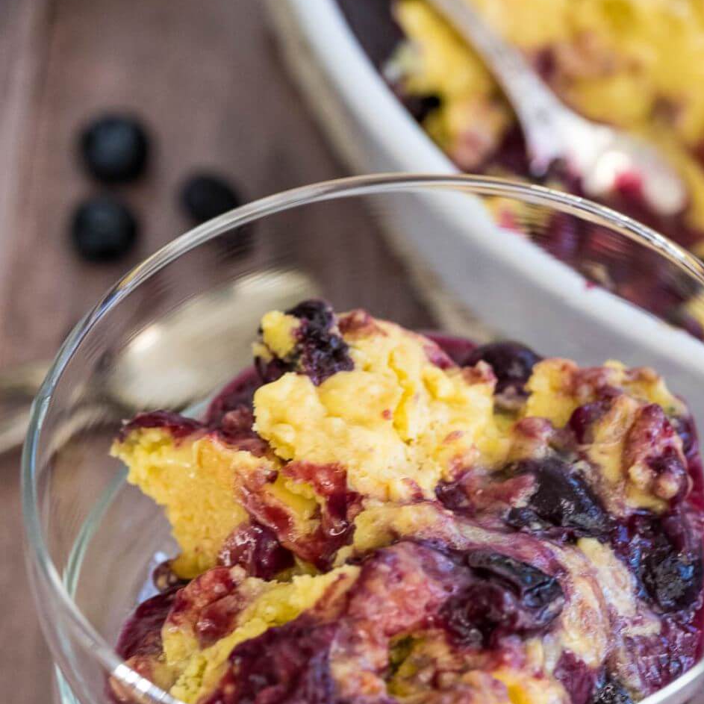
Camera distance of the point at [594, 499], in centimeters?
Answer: 28 cm.
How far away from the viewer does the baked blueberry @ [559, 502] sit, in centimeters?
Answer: 28 cm.
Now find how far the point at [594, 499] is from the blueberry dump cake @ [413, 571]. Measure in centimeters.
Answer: 3 cm.
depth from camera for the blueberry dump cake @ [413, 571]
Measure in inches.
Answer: 10 in.
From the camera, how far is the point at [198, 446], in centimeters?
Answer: 28 cm.
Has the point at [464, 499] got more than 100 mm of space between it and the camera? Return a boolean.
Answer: True
